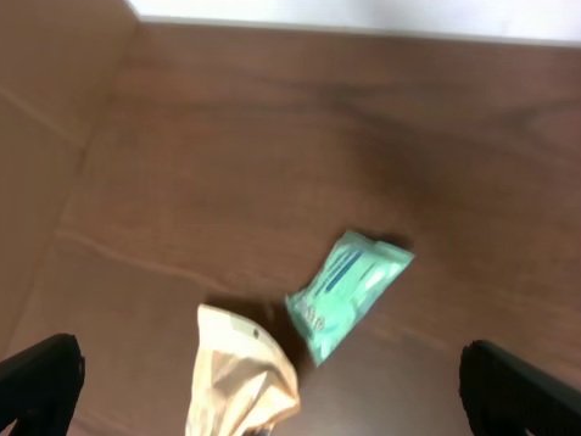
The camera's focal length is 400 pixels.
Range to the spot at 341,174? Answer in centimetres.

Close to 45.9 cm.

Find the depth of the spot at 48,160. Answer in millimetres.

Depth: 488 mm.

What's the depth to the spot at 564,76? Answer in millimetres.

I'd estimate 441 mm.

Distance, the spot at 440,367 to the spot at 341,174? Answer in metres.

The distance is about 0.223 m.

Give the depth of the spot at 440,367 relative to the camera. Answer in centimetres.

The depth is 38.2 cm.

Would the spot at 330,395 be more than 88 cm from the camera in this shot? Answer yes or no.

no

